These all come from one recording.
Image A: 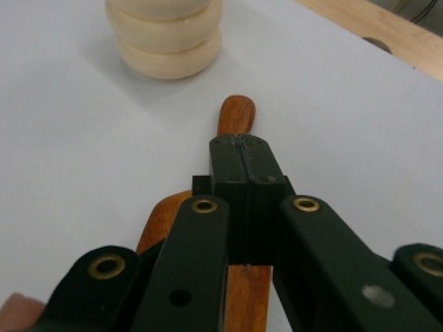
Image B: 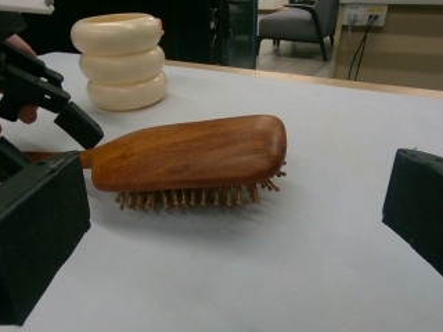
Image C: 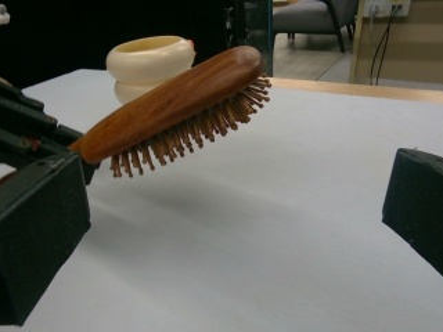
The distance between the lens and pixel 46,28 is 1190 mm.
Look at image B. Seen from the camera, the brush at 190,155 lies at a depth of 181 mm.
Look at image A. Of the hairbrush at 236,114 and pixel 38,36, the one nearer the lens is the hairbrush at 236,114.
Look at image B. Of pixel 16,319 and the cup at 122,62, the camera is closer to pixel 16,319.
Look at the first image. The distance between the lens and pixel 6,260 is 206 mm.
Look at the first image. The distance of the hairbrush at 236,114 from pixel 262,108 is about 37 mm.
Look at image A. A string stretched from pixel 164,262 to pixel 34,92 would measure 285 mm.
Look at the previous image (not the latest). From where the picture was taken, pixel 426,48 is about 1248 mm away.
